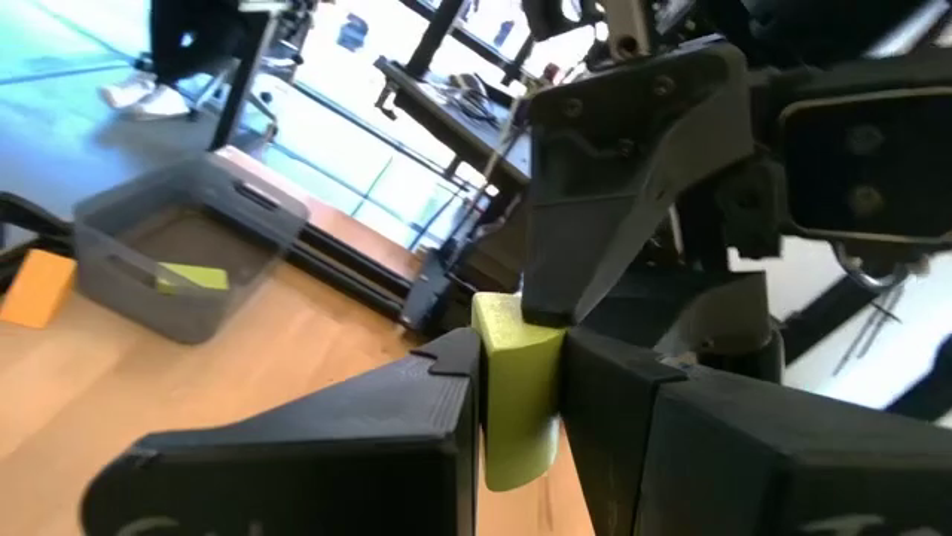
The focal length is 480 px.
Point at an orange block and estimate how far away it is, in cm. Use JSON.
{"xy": [40, 285], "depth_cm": 37.9}
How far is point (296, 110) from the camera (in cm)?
271.3
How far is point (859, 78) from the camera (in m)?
0.144
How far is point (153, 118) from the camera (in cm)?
212.7
